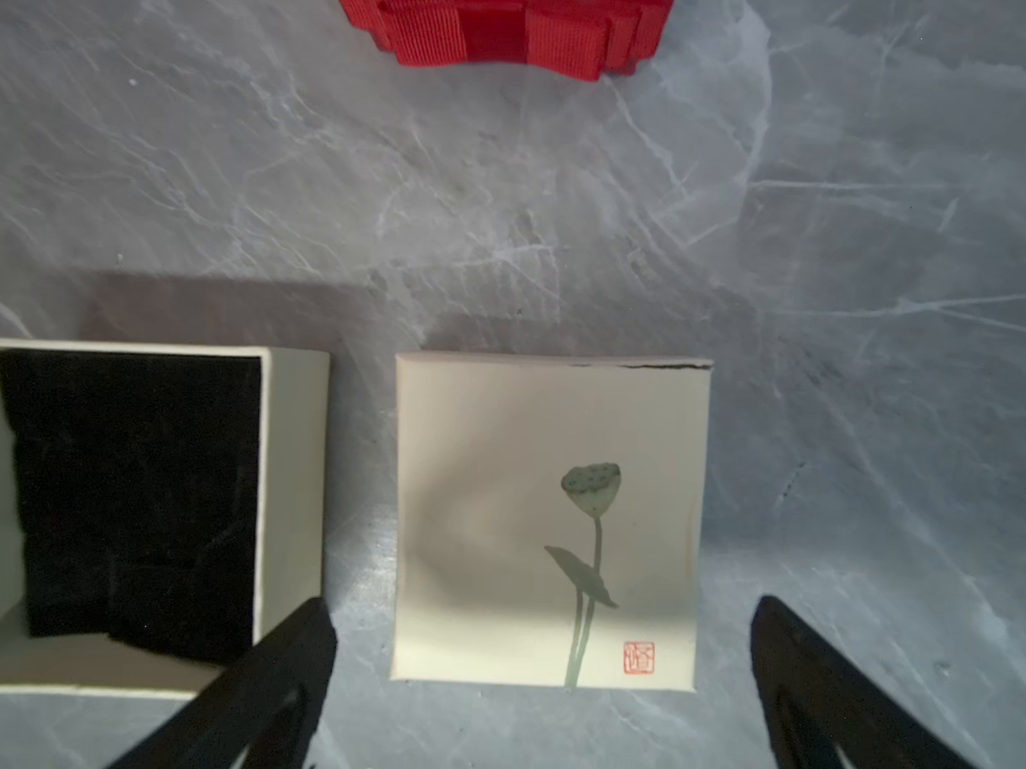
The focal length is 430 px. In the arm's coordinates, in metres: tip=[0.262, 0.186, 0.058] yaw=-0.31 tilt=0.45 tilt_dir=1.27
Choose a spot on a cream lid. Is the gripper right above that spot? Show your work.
Cream lid: at (504, 498)
Spot straight below the gripper: (544, 568)
Gap right in the image ≈ -0.011 m
Gap up in the image ≈ 0.018 m
Image right, in the arm's axes = (cos(yaw), sin(yaw)) = (cos(-0.31), sin(-0.31)) = (0.952, -0.305)
Image up, in the arm's axes = (-sin(yaw), cos(yaw)) = (0.305, 0.952)
Move = gap right × image right + gap up × image up = -0.011 × (0.952, -0.305) + 0.018 × (0.305, 0.952) = (-0.005, 0.020) m
New position = tip + move = (0.262, 0.186) + (-0.005, 0.020) = (0.257, 0.206) m
Distance to move = √((-0.005)² + 0.020²) = 0.021 m
Lined up (within 0.02 m)? 0.021 ≥ 0.02, so no
